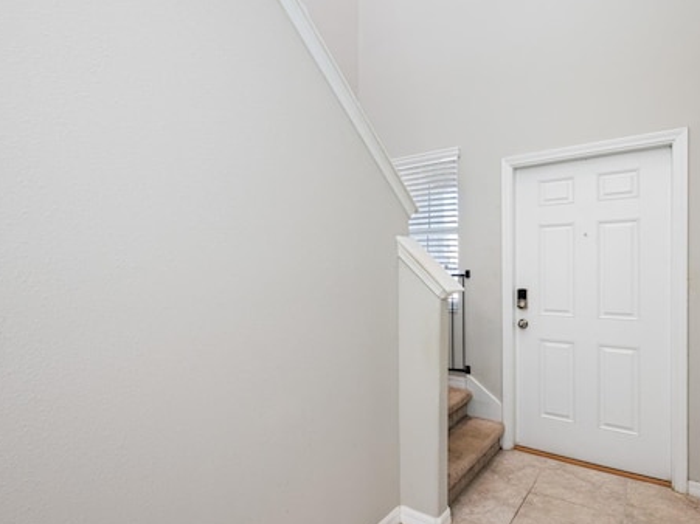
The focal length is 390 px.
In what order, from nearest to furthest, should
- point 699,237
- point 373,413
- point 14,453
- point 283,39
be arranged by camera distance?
point 14,453, point 283,39, point 373,413, point 699,237

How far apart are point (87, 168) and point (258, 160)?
487 mm

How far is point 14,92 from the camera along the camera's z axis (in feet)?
2.65

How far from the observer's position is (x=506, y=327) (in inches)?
106

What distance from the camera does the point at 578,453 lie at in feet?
8.12

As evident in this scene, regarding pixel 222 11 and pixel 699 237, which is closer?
pixel 222 11

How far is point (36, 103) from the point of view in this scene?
2.75 feet

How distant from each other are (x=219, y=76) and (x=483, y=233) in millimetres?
2128

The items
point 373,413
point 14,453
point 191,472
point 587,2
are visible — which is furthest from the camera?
point 587,2

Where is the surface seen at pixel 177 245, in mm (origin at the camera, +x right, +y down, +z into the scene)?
(-446, -40, 1069)

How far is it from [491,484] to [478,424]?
0.48 metres

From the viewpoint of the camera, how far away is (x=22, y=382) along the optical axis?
2.64 feet

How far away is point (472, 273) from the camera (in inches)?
113

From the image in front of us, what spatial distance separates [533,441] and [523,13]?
2.96 meters

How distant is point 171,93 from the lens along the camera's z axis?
1.07 meters

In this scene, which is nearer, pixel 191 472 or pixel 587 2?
pixel 191 472

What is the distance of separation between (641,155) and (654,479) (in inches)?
77.3

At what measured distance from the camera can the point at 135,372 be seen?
0.98 metres

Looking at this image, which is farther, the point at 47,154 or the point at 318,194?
the point at 318,194

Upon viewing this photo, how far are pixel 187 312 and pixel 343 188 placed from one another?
80 centimetres

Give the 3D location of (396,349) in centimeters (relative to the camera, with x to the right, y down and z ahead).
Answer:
(24, 43, 189)

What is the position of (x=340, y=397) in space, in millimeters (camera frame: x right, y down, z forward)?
(-31, 552, 1580)

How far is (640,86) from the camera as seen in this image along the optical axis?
7.40ft
